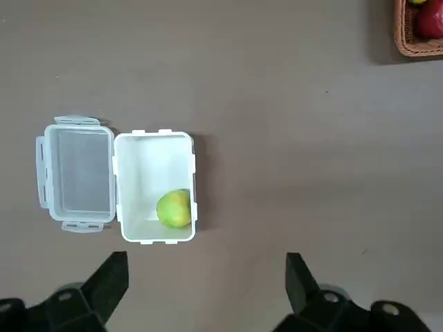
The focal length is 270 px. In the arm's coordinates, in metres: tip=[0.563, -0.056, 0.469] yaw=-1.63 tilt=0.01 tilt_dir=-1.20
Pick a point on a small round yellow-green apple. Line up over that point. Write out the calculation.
Small round yellow-green apple: at (174, 208)
Spot straight below the gripper: (220, 167)
Gap right in the picture: about -0.096 m
Gap up in the picture: about -0.080 m
Picture right, in the arm's axes = (cos(yaw), sin(yaw)) = (cos(-1.63), sin(-1.63)) = (-0.059, -0.998)
Picture up, in the arm's axes = (-sin(yaw), cos(yaw)) = (0.998, -0.059)
Move = gap right * picture right + gap up * picture up = -0.096 * (-0.059, -0.998) + (-0.080) * (0.998, -0.059) = (-0.074, 0.101) m
Target = tip + move = (0.563, -0.056) + (-0.074, 0.101) = (0.489, 0.045) m
Distance to move = sqrt((-0.074)^2 + 0.101^2) = 0.125 m
Lined up before the move (within 0.02 m)? 0.125 >= 0.02, so no
